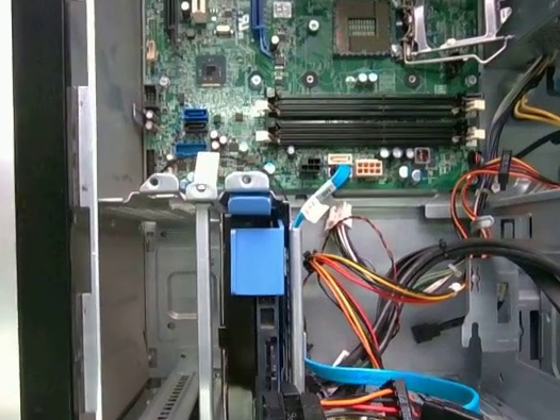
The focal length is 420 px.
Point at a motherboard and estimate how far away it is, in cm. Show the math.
Position in the image: (290, 82)
Opposite edges: (144, 89), (478, 89)
Size in the image = 478 − 144 = 334 px
Actual size ≈ 24.4 cm
Depth = focal length × actual size / size in the image = 420 × 24.4 / 334 = 30.7 cm
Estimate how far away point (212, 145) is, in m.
0.30
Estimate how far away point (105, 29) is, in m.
0.24
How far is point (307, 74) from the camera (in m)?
0.31
